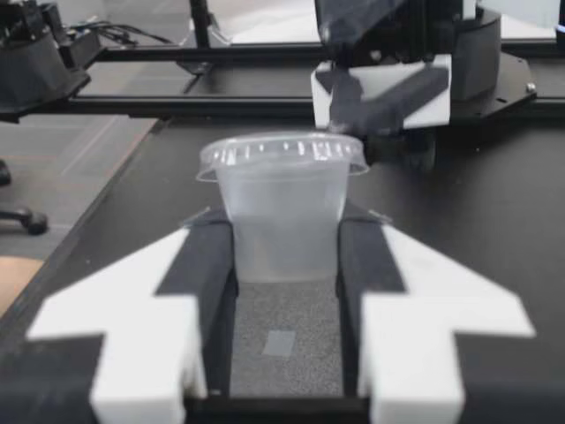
Could you tell me how far apart the spot at pixel (260, 344) and the cup near (282, 213) really are?
About 289 millimeters apart.

Can you measure the spot at pixel (121, 238) to the spot at pixel (294, 222)?
Looks like 416 millimeters.

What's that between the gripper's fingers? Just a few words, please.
A whitish cup with a clear rim

How much distance separates the camera from the cup near (282, 213)?
It's roughly 104 millimeters from the lens.

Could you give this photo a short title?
Robot gripper at a black table

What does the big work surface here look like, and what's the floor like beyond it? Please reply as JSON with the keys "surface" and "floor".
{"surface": "flat and black", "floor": "grey"}

